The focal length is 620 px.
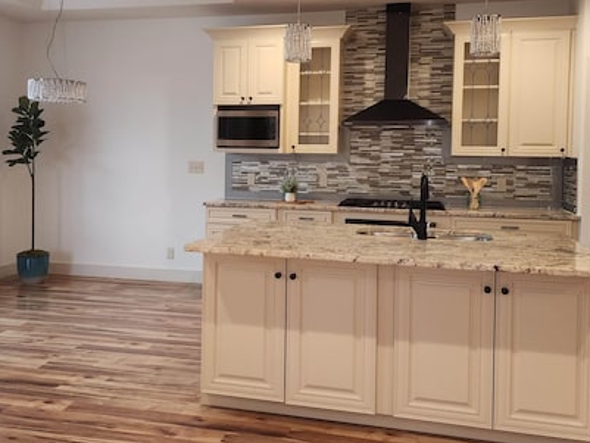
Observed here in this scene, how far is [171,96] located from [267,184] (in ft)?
4.29

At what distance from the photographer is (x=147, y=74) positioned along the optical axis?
6.02m

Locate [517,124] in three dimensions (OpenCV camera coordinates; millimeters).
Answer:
(1811, -801, 5116)

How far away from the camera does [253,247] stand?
9.38 ft

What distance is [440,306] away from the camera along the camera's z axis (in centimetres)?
288

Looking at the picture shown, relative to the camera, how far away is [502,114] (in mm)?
5126

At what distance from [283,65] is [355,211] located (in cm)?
144

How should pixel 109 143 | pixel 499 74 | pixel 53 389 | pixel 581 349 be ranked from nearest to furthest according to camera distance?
pixel 581 349 < pixel 53 389 < pixel 499 74 < pixel 109 143

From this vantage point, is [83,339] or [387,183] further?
[387,183]

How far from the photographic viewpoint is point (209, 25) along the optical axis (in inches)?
230

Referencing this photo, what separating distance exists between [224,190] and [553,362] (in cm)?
381

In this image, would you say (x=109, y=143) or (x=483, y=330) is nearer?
(x=483, y=330)

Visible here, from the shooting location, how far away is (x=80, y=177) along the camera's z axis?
20.5ft

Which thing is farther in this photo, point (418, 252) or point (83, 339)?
point (83, 339)

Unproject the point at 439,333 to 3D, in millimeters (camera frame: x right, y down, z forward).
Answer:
(650, 503, 2891)

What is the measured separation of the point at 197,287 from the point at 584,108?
3.69m

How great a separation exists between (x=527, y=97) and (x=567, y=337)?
2.84 metres

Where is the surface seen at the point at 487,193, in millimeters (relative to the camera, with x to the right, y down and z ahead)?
(1705, -257, 5589)

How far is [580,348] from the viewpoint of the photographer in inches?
109

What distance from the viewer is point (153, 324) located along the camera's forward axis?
184 inches

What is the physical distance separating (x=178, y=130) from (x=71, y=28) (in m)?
1.57

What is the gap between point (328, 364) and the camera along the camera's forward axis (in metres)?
3.03

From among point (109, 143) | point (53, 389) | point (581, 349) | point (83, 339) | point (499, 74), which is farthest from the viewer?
point (109, 143)
